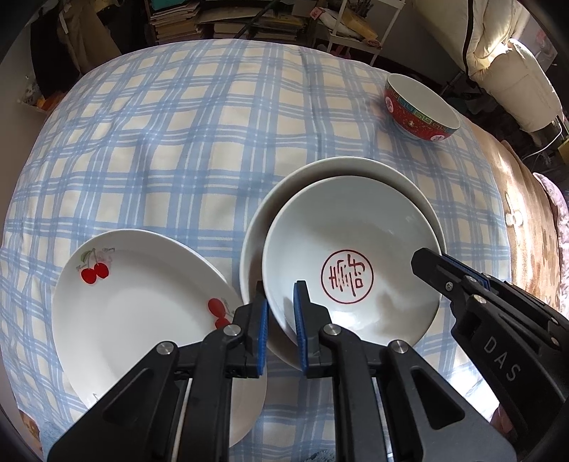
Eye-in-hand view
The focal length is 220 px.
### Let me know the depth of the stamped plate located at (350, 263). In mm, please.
The camera is 148 millimeters from the stamped plate located at (350, 263).

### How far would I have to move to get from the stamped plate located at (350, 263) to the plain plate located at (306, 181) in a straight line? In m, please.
0.066 meters

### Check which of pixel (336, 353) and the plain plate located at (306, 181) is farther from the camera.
The plain plate located at (306, 181), it's more distant.

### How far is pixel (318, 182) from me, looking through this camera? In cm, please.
Around 11.7 centimeters.

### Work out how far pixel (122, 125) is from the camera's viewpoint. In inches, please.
Approximately 7.1 inches.

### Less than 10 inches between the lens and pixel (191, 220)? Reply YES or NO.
YES

